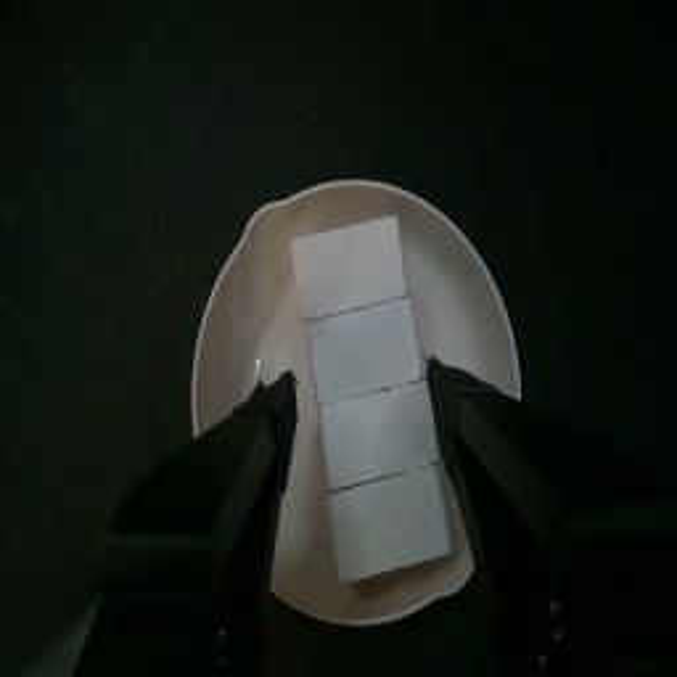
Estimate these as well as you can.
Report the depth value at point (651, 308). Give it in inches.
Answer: 7.3 in
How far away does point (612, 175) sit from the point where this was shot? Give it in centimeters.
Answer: 19.2 cm
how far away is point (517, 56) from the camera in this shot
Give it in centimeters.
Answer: 19.9 cm
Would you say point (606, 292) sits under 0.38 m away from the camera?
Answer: Yes
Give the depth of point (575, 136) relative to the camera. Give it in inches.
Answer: 7.7 in
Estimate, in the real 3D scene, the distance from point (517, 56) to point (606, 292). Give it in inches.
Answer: 3.7 in
